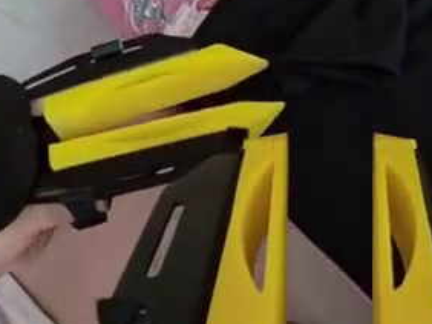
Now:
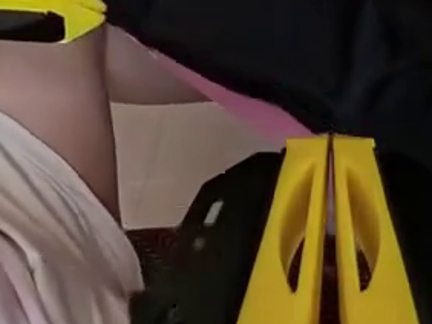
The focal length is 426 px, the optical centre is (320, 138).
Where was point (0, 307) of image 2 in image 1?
out of view
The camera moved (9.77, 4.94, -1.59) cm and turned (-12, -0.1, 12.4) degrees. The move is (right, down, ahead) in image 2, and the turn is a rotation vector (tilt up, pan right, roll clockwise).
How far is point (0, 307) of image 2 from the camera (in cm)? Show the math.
Same point in image 1: out of view, so can't triangulate
Depth ≈ 17.8 cm
